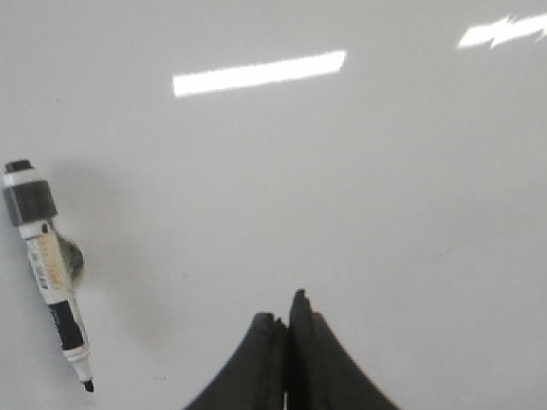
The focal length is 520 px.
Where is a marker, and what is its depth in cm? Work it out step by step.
Location: (50, 271)
Edge pixels: (16, 161), (92, 391)
Size in the image = √((92 - 16)² + (391 - 161)²) = 242 px
True size ≈ 14.0 cm
Depth = focal length · true size / size in the image = 520 · 14.0 / 242 = 30.1 cm
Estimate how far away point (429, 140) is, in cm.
36.4
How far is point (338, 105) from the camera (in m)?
0.344
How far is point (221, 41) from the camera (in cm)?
31.9
